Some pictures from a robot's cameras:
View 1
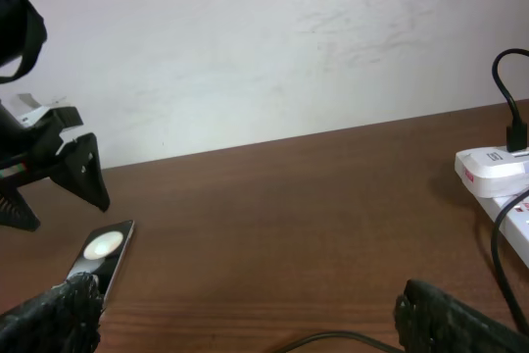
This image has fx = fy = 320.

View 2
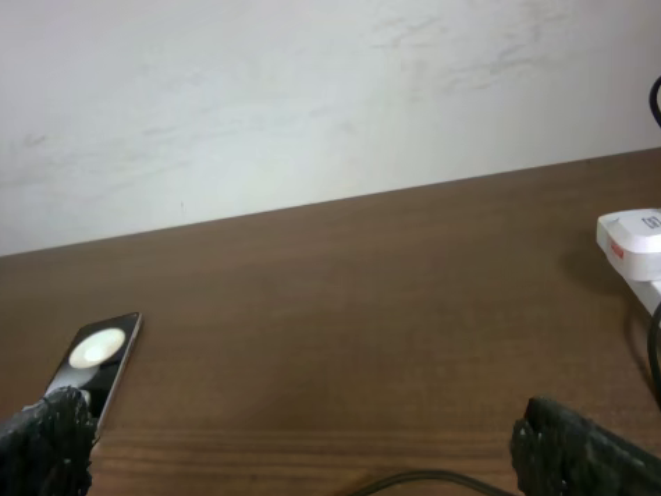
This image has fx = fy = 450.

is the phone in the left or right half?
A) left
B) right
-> A
